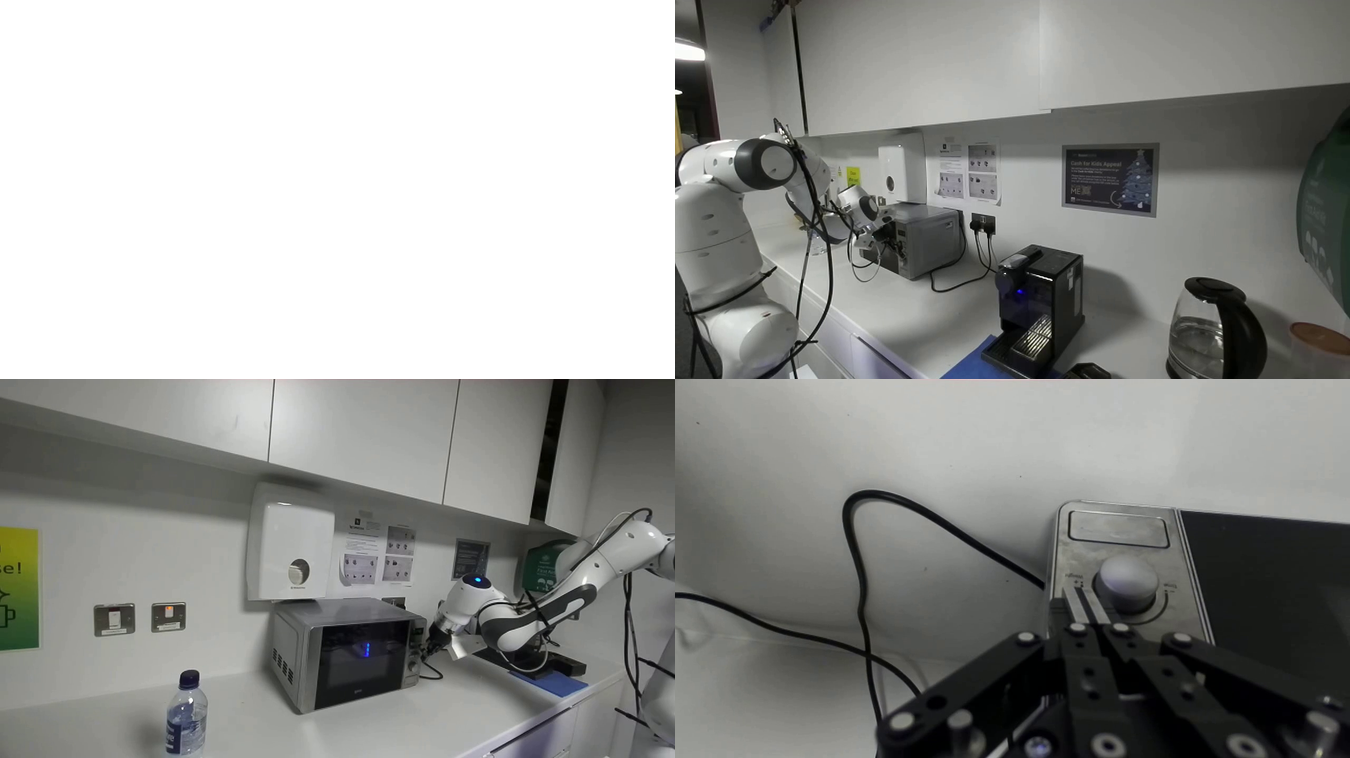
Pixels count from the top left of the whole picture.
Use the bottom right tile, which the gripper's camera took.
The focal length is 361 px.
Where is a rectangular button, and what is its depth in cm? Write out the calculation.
Pixel: (1118, 529)
Edges: (1068, 524), (1167, 533)
Size in pixels = √((1167 − 1068)² + (533 − 524)²) = 99 px
True size ≈ 6.1 cm
Depth = focal length × true size / size in pixels = 361 × 6.1 / 99 = 22.2 cm
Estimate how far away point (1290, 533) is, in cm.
22.2
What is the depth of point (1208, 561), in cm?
20.8
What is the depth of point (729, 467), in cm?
28.6
